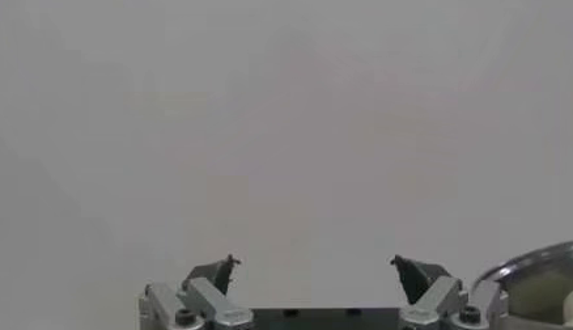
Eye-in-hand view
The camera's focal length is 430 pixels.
How far into the scene is the spot at pixel (x=301, y=76), counting from the camera? In cm, please.

69.7 cm.

Determine the distance from the spot at pixel (x=217, y=84) to the spot at pixel (x=425, y=1). In cm, please.

36.0 cm.

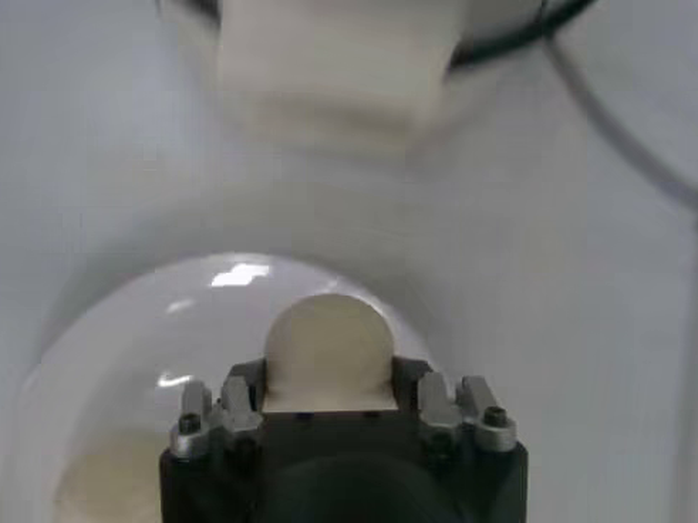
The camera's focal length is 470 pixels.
How far into the scene is the steamed baozi at (x=330, y=351), counting from the camera? In cm, please.

22.8 cm.

Determine the distance from the spot at pixel (x=461, y=353) to the steamed baozi at (x=330, y=351). In cm, please.

18.3 cm.

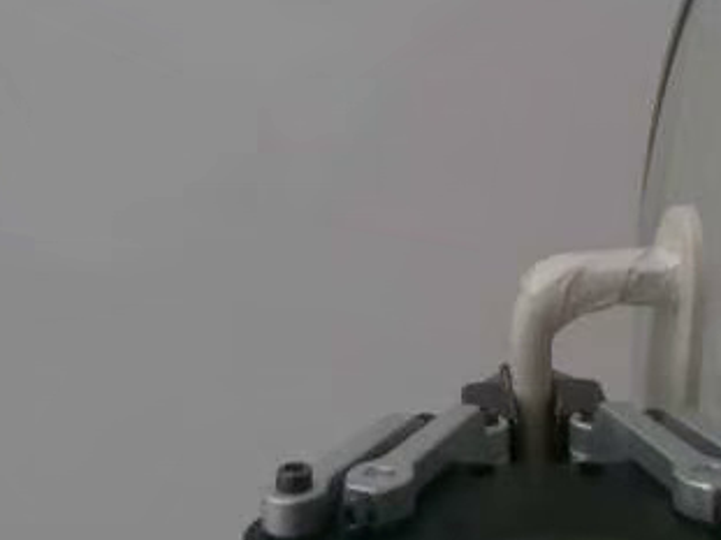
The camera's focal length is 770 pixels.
How far into the scene is the spot at pixel (x=323, y=297), counting from the camera? In cm, please.

57.9 cm.

Determine the distance from the spot at pixel (x=504, y=63) to the spot at pixel (x=323, y=297). In cm, please.

21.6 cm.

